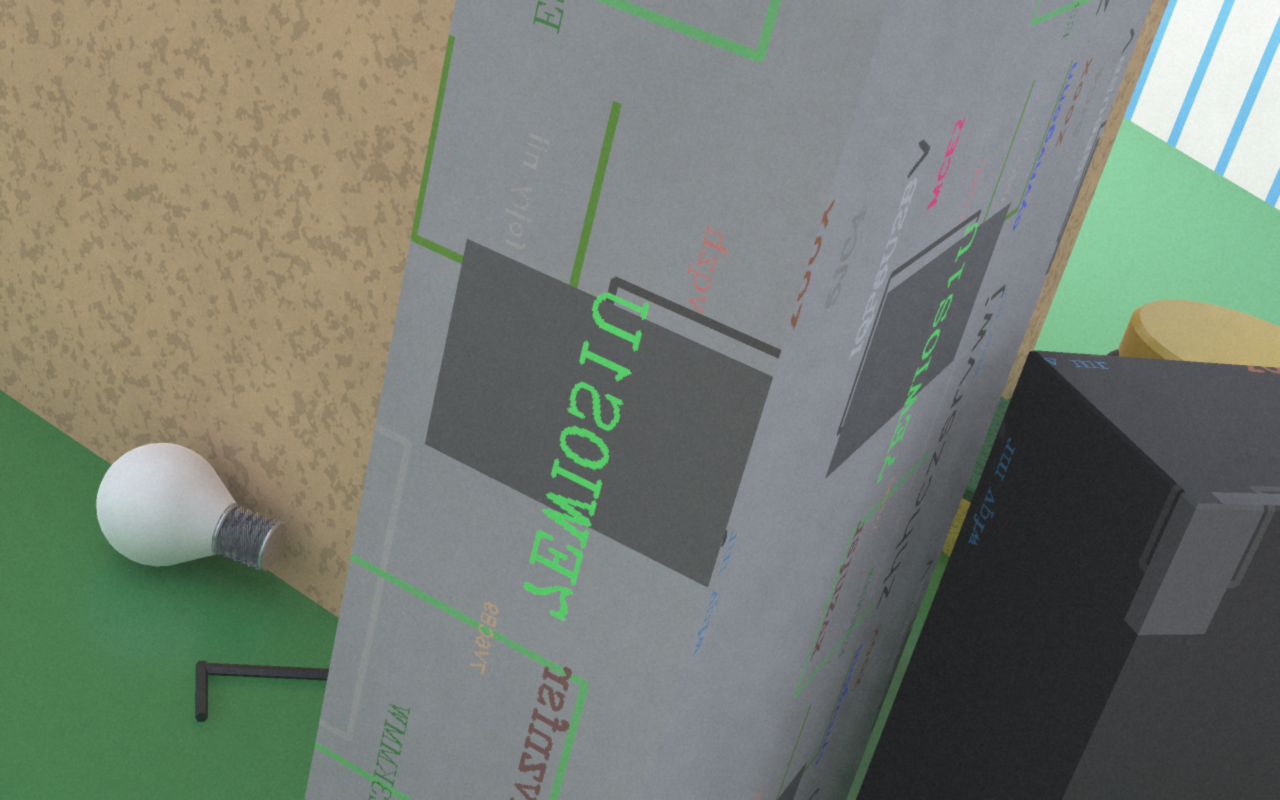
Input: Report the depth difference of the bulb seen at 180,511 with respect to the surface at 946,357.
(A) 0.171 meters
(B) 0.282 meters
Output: (A) 0.171 meters
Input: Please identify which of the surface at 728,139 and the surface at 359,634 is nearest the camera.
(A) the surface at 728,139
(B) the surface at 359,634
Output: (A) the surface at 728,139
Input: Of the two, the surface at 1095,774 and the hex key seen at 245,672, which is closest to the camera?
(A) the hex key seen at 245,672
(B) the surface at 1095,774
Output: (B) the surface at 1095,774
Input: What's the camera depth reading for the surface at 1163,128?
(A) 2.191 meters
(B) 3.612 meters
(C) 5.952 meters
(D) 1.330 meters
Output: (D) 1.330 meters
